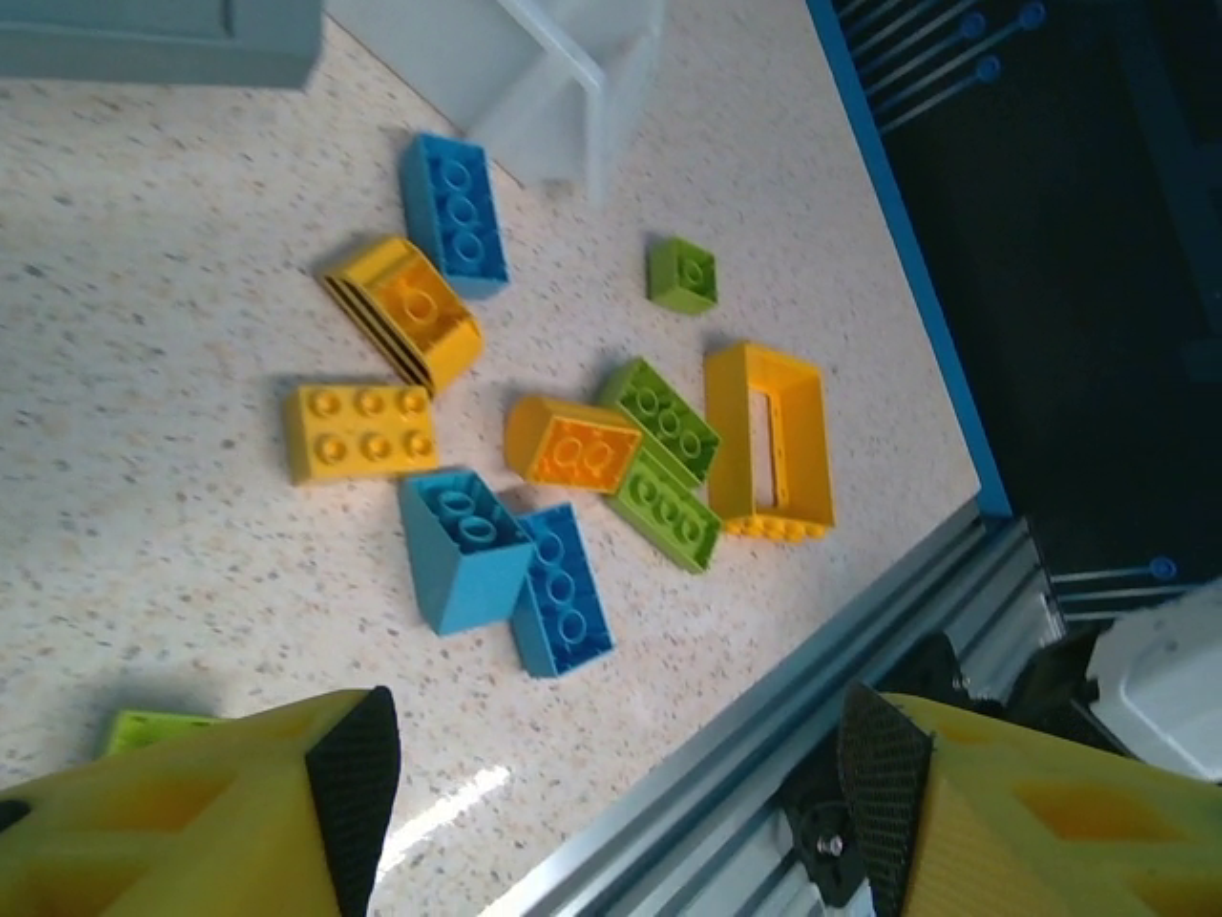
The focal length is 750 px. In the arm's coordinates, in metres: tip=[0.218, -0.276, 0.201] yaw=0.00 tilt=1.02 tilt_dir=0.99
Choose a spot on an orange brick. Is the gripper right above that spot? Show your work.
Orange brick: at (573, 446)
Going straight down, the gripper lands at: (219, 713)
Error right in the image ~ 0.113 m
Error up in the image ~ 0.107 m
Image right, in the arm's axes = (cos(yaw), sin(yaw)) = (cos(0.00), sin(0.00)) = (1.000, 0.000)
Image up, in the arm's axes = (-sin(yaw), cos(yaw)) = (0.000, 1.000)
Move = error right * image right + error up * image up = 0.113 * (1.000, 0.000) + 0.107 * (0.000, 1.000) = (0.113, 0.107) m
Goal = tip + move = (0.218, -0.276) + (0.113, 0.107) = (0.331, -0.169) m
Distance to move = sqrt(0.113**2 + 0.107**2) = 0.156 m
Lined up (within 0.02 m)? 0.156 >= 0.02, so no
